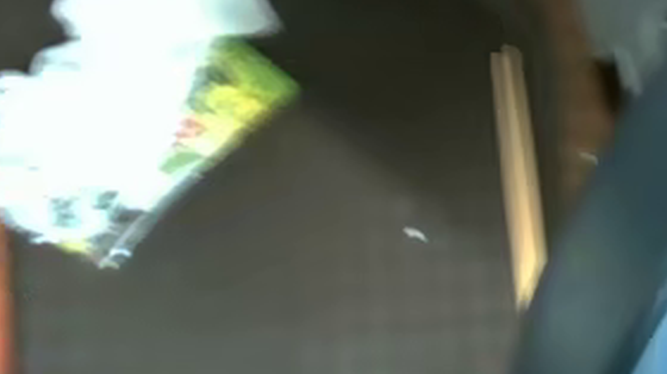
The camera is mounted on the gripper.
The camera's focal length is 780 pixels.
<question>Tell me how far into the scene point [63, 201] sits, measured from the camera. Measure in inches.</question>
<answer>Roughly 14.8in</answer>
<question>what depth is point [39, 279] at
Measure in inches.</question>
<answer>Roughly 15.0in</answer>
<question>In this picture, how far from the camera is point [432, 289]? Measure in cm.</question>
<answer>Roughly 40.4cm</answer>
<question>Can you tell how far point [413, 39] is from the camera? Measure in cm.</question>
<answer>Roughly 43.5cm</answer>
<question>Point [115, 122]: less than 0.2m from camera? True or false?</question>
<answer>False</answer>
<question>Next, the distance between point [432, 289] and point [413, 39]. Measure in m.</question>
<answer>Roughly 0.140m</answer>
